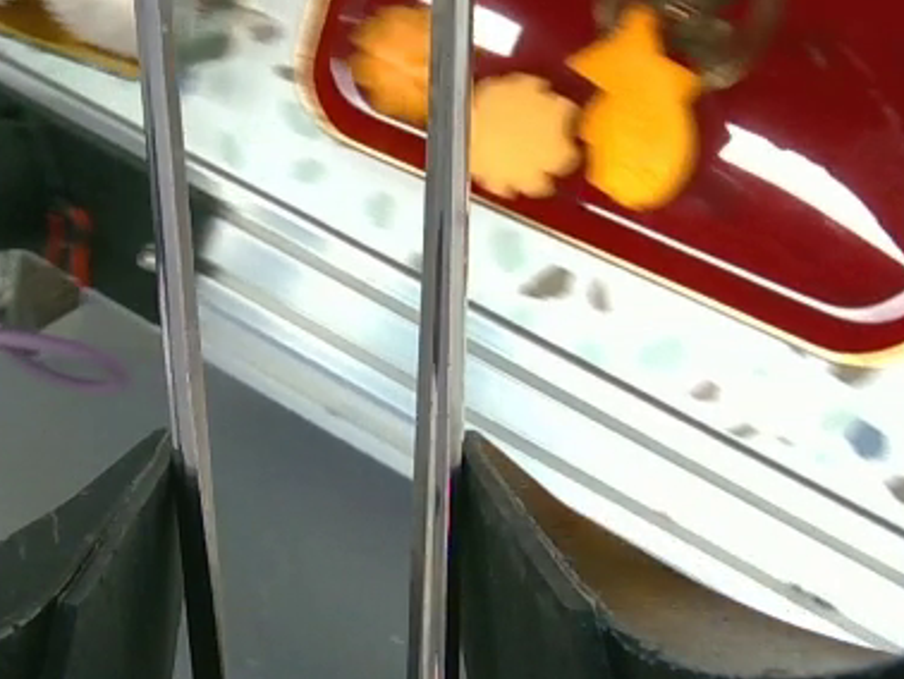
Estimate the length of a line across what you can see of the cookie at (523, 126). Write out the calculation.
Actual size ≈ 4.2 cm
Edges: (523, 75), (523, 194)
Size in pixels = 194 − 75 = 119 px
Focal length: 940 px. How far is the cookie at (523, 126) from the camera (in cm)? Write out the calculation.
Depth = focal length × actual size / size in pixels = 940 × 4.2 / 119 = 33.2 cm
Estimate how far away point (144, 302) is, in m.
0.440
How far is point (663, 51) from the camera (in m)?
0.309
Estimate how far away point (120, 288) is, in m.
0.443
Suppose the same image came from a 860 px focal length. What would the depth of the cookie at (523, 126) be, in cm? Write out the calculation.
Depth = focal length × actual size / size in pixels = 860 × 4.2 / 119 = 30.4 cm
